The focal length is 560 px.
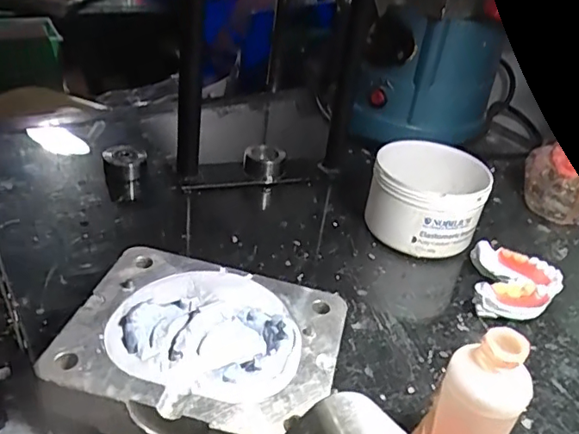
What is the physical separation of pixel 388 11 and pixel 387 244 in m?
0.23

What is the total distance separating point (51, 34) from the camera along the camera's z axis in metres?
0.78

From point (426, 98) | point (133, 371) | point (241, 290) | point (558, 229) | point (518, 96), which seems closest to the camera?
point (133, 371)

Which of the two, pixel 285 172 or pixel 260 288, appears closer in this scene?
pixel 260 288

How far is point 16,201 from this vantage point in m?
0.46

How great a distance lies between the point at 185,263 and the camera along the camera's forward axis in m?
0.34

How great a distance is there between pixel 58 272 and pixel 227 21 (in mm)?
559

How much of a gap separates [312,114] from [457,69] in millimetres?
194

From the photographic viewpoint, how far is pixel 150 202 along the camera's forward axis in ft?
1.55

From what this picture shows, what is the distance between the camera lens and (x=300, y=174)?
1.698ft

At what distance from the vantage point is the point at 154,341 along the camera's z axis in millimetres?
291

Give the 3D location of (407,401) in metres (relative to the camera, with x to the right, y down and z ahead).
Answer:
(0.068, 0.107, 0.326)

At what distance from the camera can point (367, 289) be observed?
0.40m

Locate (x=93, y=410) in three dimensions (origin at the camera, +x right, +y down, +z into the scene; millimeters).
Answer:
(-92, 91, 264)

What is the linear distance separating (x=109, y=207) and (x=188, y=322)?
0.18 metres

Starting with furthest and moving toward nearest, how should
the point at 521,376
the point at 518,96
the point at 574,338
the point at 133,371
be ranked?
the point at 518,96 > the point at 574,338 > the point at 133,371 > the point at 521,376

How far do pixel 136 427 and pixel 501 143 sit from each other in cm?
53.3

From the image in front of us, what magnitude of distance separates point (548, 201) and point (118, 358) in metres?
0.40

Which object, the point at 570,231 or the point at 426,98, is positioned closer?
the point at 570,231

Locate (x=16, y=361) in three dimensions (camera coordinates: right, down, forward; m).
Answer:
(-0.154, 0.082, 0.316)

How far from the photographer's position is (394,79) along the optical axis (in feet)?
1.82

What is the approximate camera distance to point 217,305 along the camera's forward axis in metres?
0.32
